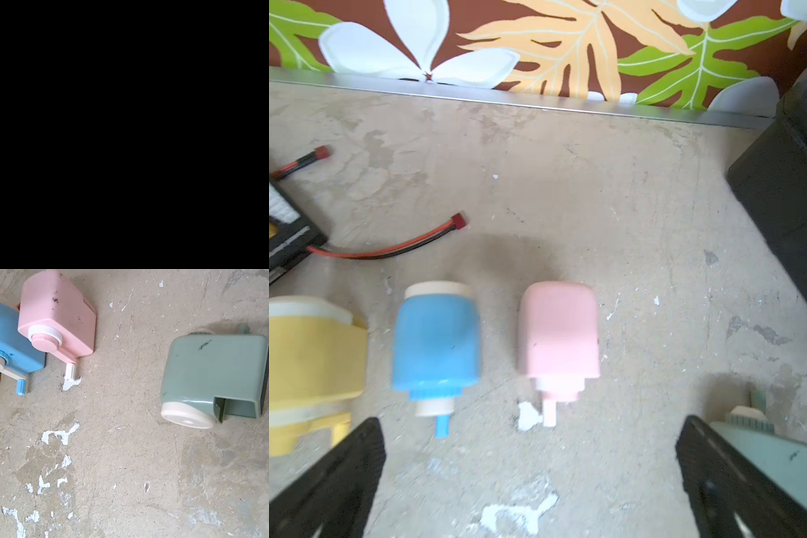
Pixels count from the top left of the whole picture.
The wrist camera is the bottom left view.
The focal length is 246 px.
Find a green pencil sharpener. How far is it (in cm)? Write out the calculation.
Pixel: (215, 381)
Endpoints: (162, 381), (267, 381)
Apparent span = 267 - 162 = 105 px
Physical span ≈ 8.0 cm
Depth = focal length · physical span / apparent span = 246 · 8.0 / 105 = 18.7 cm
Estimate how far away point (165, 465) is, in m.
0.249
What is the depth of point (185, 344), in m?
0.204
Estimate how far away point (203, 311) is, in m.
0.269
